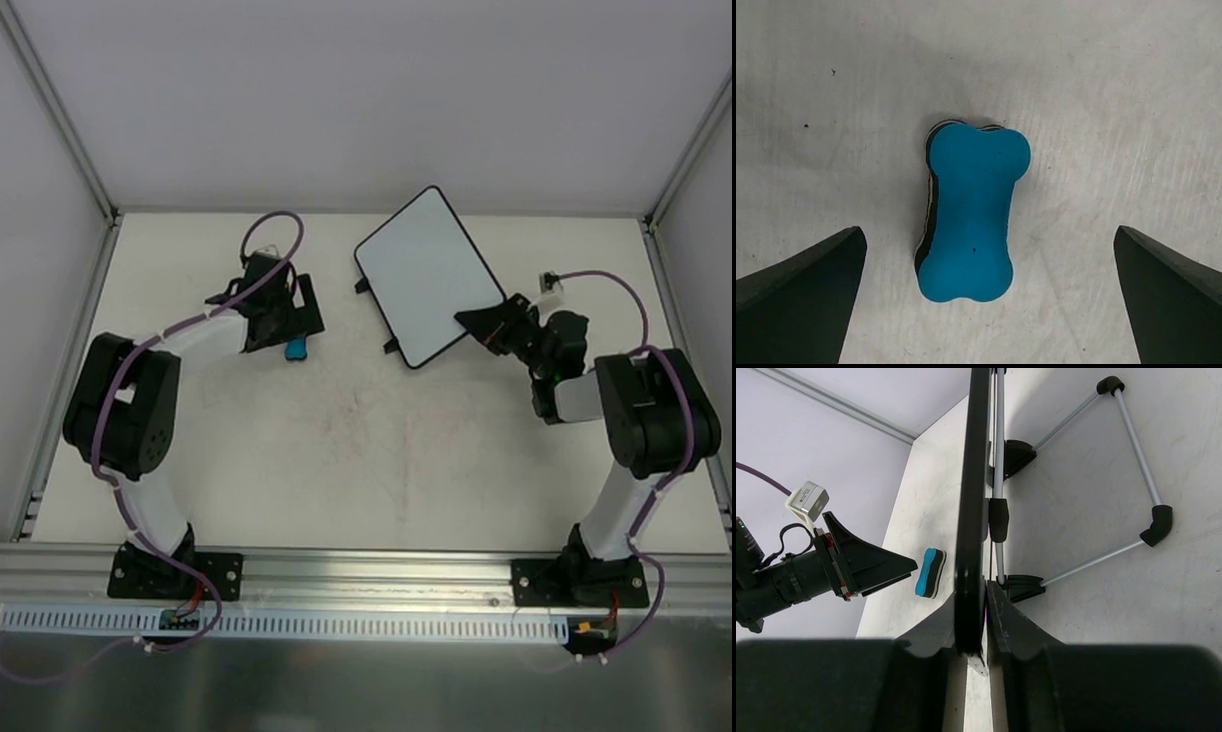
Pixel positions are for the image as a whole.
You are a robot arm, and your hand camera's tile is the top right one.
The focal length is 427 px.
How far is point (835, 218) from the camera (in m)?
0.167
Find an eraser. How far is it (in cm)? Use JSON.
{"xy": [970, 214], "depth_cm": 16.3}
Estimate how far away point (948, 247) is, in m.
0.164
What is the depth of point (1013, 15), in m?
0.166
